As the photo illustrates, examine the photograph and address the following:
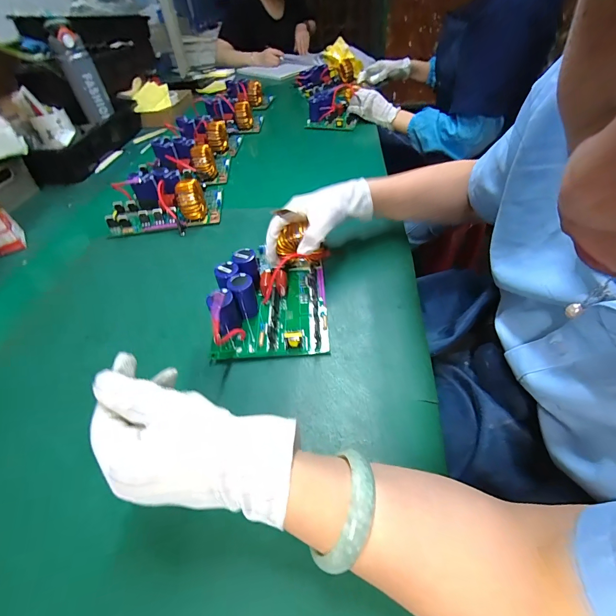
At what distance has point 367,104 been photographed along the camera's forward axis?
0.807 m

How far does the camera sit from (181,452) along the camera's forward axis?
19.0cm

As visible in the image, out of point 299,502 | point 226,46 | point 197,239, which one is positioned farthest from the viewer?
point 226,46

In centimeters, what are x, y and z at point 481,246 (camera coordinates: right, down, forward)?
(57.2, -20.0, 101.6)

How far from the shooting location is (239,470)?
188 mm

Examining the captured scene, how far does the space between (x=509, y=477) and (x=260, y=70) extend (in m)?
1.633

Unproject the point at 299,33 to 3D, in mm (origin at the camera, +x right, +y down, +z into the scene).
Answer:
(-38, -1339, 1495)

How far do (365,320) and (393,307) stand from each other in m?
0.041

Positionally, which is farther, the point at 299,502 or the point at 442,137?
the point at 442,137

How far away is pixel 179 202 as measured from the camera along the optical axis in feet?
1.697

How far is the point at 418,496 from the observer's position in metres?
0.208

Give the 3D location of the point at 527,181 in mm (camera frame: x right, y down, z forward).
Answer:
(199, -114, 277)

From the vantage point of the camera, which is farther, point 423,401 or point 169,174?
point 169,174

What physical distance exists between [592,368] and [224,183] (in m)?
0.660

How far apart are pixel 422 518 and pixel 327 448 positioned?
0.364 ft

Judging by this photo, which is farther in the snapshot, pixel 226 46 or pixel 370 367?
pixel 226 46

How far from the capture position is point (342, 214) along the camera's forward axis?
1.355ft

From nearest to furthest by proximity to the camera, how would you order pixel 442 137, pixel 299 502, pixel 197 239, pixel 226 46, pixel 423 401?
1. pixel 299 502
2. pixel 423 401
3. pixel 197 239
4. pixel 442 137
5. pixel 226 46

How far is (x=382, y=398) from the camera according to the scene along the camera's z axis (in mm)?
316

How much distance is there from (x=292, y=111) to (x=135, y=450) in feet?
3.568

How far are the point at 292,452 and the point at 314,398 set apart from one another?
0.419ft

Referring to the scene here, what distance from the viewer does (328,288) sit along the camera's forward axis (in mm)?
424

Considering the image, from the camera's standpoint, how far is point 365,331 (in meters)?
0.374
